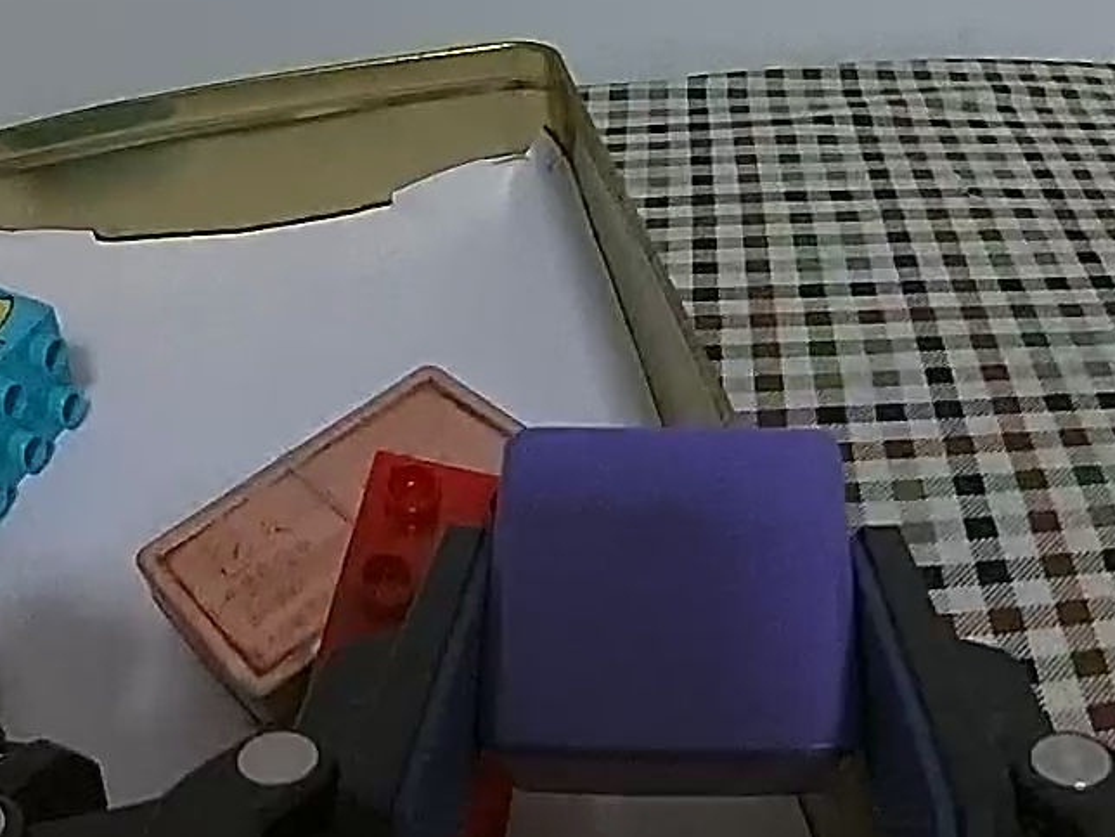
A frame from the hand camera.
Judging by the image, how wide do you think the purple block at column 665, row 576 is?
Answer:
3.7 centimeters
